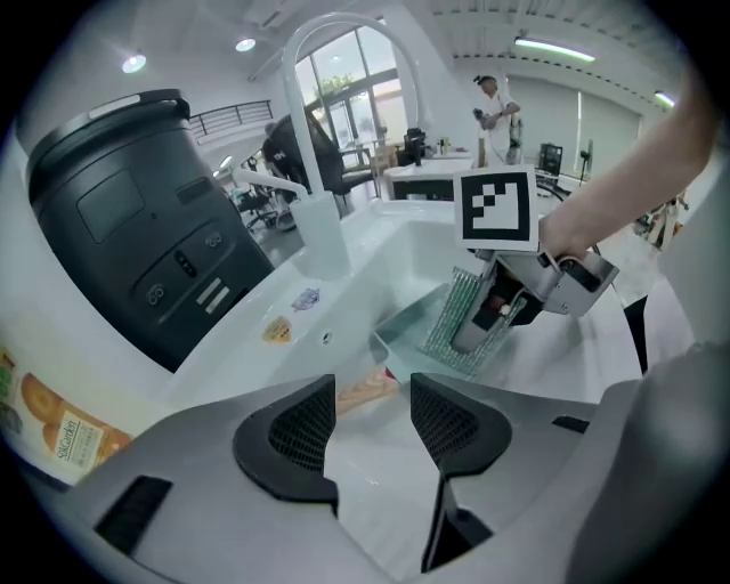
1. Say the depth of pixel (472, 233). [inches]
4.7
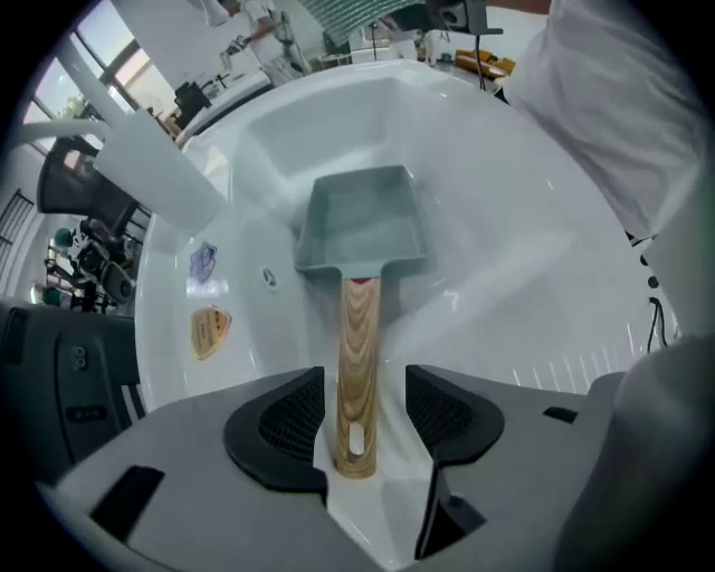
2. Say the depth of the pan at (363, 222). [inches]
7.6
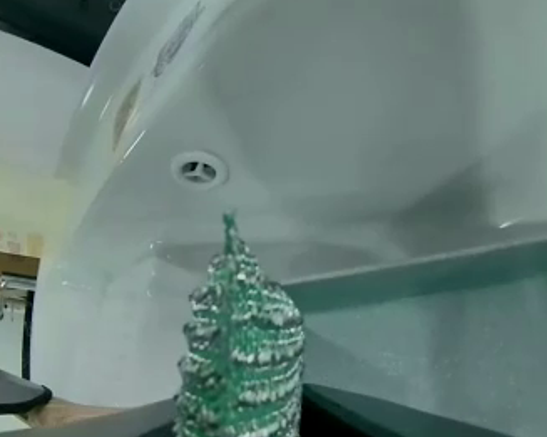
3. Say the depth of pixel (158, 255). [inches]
7.5
